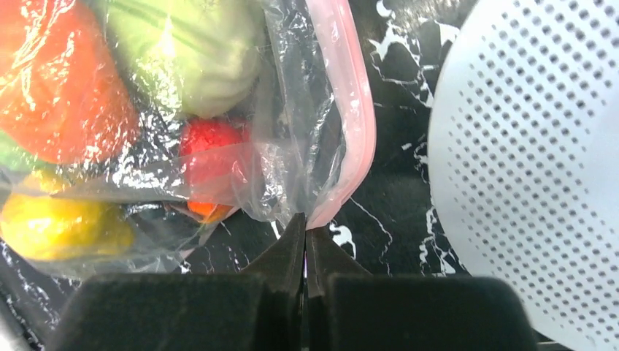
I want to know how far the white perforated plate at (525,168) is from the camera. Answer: 12.4 cm
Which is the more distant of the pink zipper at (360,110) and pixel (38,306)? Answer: pixel (38,306)
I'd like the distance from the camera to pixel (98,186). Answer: 18.4 cm
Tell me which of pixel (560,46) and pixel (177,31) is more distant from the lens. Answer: pixel (177,31)
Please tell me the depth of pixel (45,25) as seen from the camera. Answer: 13.7 cm
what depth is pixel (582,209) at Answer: 12.2 cm
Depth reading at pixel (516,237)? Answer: 13.4 cm
